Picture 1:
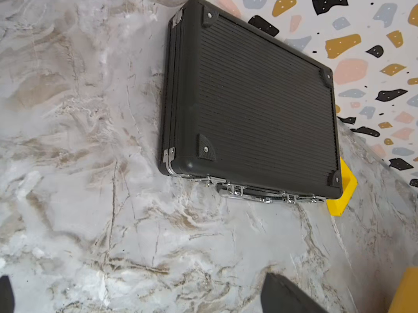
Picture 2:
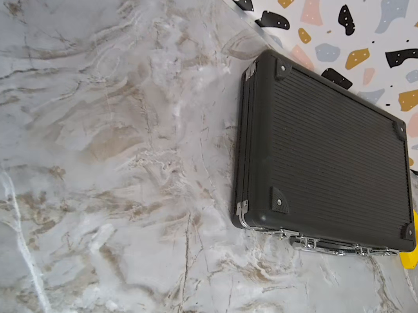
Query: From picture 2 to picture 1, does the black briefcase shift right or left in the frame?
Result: left
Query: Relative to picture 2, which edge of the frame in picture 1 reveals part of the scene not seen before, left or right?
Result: right
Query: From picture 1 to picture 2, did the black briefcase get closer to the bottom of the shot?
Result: yes
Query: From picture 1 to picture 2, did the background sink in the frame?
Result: yes
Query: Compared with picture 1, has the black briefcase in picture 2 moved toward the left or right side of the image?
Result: right
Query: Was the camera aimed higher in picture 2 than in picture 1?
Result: yes
